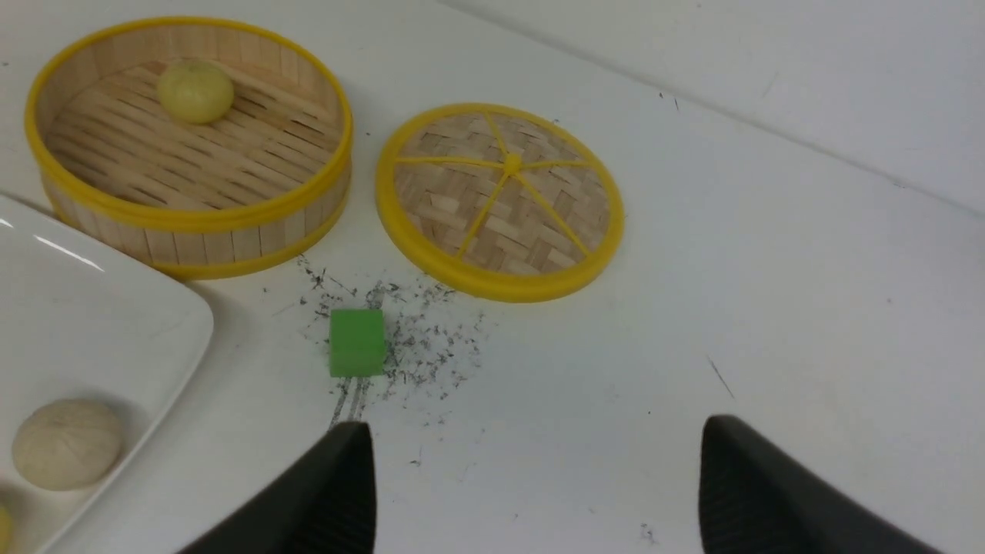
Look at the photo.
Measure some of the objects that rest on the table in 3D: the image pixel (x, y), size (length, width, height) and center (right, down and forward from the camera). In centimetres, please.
green cube: [358, 345], [3.6, 3.4, 3.4], [-9.3, 4.7, 48.2] cm
round bamboo steamer basket: [255, 188], [22.3, 21.4, 6.4], [-22.0, -10.3, 54.6] cm
round bamboo steamer basket: [495, 202], [21.0, 20.2, 3.6], [0.8, -6.8, 59.8] cm

